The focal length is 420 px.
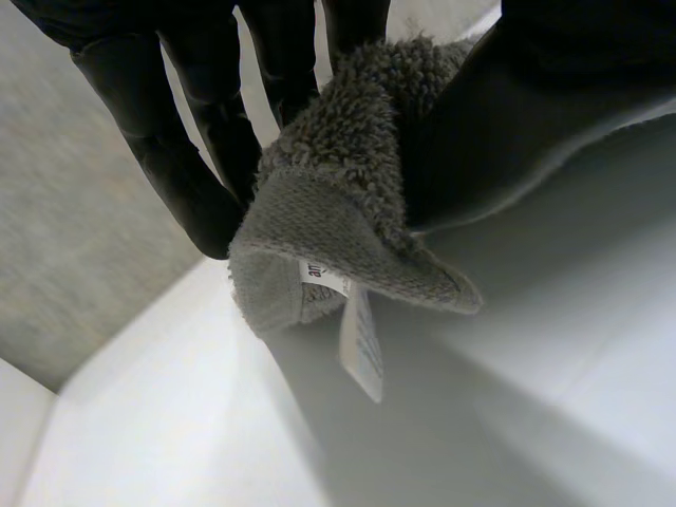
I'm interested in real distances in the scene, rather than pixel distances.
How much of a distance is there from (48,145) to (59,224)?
0.328ft

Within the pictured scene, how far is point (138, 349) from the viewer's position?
0.488 metres

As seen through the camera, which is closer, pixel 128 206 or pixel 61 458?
pixel 61 458

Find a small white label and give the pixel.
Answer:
(362, 343)

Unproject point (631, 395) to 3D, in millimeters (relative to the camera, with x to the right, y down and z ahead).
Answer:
(99, 47, 139)

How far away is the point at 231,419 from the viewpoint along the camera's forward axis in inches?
10.50

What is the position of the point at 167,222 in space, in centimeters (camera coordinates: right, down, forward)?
(-24.5, -5.0, 59.1)

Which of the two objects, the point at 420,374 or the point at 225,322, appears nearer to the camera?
the point at 420,374

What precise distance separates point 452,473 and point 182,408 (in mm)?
234

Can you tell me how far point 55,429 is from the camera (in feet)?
1.511

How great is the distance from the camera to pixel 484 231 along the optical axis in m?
0.257

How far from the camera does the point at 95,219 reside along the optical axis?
1.811 feet

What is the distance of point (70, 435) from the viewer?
0.418 metres

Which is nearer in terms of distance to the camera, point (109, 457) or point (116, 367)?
point (109, 457)

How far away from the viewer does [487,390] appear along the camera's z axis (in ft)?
0.567

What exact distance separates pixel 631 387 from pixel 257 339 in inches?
9.86

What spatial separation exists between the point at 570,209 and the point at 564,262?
4.2 cm

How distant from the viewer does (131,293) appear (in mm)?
590
